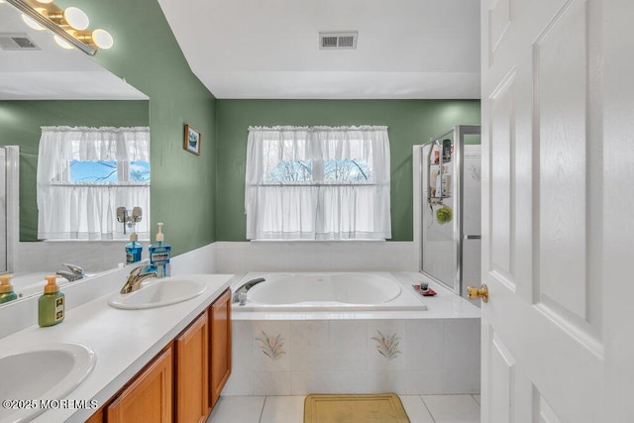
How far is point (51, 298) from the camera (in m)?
1.033
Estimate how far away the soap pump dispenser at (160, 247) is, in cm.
172.3
